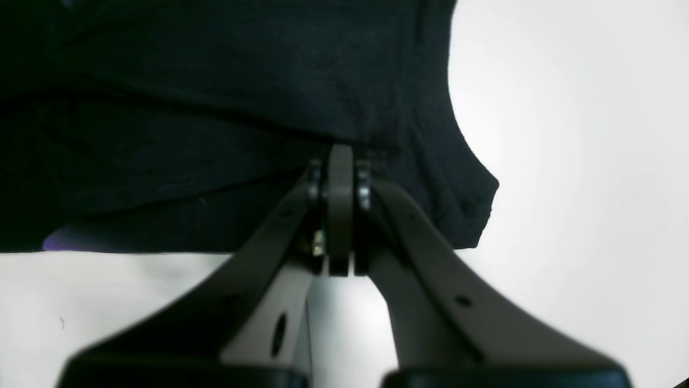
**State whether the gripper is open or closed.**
The gripper looks closed, with its fingers brought together near the middle of the view.

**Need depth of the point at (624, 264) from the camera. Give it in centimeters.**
19.6 cm.

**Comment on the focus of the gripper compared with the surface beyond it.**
Gripper blurry, surface beyond it sharper

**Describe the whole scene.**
A dark piece of fabric, possibly a garment, lies creased on a plain white surface. A black gripper reaches in from the bottom of the view, with its tips over the fabric. A small purple patch shows near the fabric's lower left edge.

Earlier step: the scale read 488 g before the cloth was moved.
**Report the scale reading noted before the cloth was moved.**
The scale read 488 g.

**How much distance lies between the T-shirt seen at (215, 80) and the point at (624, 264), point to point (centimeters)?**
29.2 cm.

